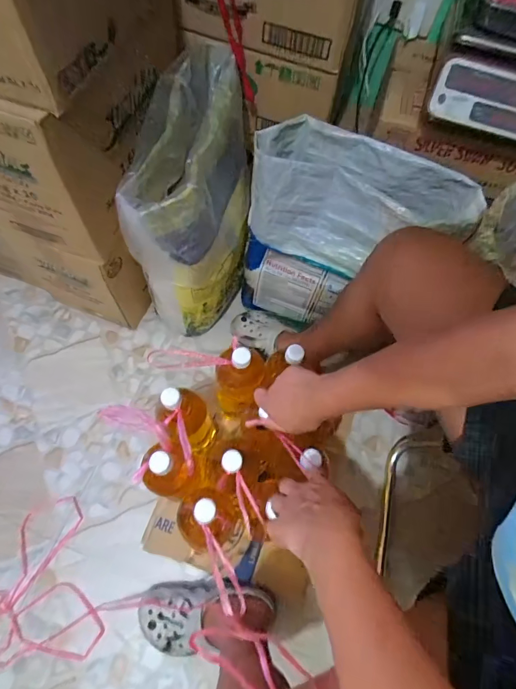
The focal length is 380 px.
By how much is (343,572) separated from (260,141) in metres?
0.642

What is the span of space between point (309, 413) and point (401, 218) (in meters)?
0.355

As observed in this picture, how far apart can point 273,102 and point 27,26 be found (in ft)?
1.528

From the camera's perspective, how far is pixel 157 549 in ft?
2.582

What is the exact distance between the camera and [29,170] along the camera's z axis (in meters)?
0.543

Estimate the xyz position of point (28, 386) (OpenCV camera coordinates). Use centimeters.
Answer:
(-53.5, 9.7, 89.3)

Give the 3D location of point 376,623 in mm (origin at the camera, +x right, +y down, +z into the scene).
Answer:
(86, 201, 277)

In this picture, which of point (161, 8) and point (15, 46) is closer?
point (15, 46)

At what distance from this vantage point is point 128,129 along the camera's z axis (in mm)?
597

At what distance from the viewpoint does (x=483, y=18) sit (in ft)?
1.868

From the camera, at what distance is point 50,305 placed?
985mm

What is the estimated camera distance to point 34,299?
989 mm

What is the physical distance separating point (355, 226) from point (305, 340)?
0.799 feet

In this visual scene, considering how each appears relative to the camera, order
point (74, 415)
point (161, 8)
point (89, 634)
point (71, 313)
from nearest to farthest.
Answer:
point (161, 8) → point (89, 634) → point (74, 415) → point (71, 313)

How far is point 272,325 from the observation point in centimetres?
94.5

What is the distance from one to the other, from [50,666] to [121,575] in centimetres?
17.9

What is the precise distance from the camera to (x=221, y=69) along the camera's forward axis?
66.0cm

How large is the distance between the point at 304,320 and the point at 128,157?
49.7 centimetres

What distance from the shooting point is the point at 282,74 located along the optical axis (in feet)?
2.229

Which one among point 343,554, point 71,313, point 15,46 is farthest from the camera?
point 71,313

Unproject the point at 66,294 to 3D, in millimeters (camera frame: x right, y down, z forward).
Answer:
(-451, -118, 905)

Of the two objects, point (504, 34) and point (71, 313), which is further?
point (71, 313)
